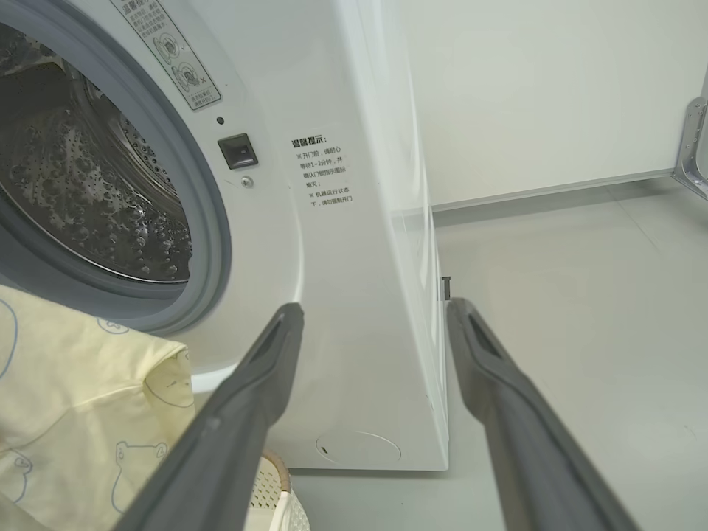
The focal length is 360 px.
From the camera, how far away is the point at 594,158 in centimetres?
75.9

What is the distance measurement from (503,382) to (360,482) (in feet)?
1.674

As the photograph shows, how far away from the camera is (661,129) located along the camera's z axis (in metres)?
0.710

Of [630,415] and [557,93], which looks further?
[557,93]

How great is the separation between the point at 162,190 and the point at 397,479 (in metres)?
0.576

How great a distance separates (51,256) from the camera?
0.429 metres

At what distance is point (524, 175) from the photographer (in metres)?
0.795

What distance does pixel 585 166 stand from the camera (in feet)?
2.528

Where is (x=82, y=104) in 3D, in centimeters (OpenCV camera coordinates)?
(-42.0, -25.0, 56.7)

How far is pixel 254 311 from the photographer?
1.164 ft

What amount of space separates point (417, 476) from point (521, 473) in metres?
0.499

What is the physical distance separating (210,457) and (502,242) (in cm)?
86.5

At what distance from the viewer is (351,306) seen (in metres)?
0.301

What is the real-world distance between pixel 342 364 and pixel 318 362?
0.024 m

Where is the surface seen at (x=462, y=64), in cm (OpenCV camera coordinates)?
(20.9, -38.6, 67.5)

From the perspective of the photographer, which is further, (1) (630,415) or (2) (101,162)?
(2) (101,162)

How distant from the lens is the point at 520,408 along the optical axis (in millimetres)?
66

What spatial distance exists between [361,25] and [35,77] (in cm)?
54.4

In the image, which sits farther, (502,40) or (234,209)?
(502,40)

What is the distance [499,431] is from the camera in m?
0.067

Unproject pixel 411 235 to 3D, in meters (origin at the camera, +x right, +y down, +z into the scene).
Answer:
(0.053, -0.027, 0.329)

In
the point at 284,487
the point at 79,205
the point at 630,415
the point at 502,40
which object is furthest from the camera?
the point at 502,40

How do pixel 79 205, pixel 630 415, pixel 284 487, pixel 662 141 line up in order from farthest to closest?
pixel 662 141, pixel 79 205, pixel 630 415, pixel 284 487
